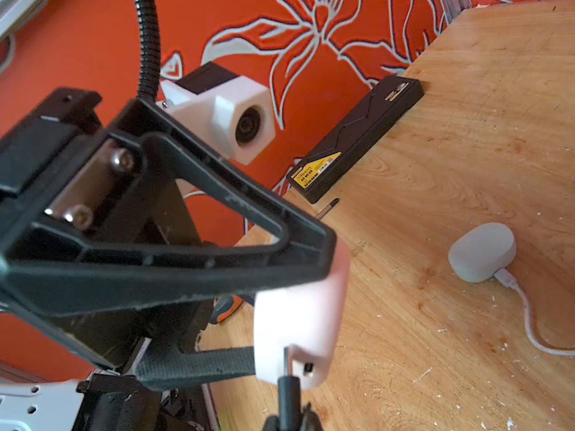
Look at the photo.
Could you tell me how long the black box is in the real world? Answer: 254mm.
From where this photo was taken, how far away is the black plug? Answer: 87mm.
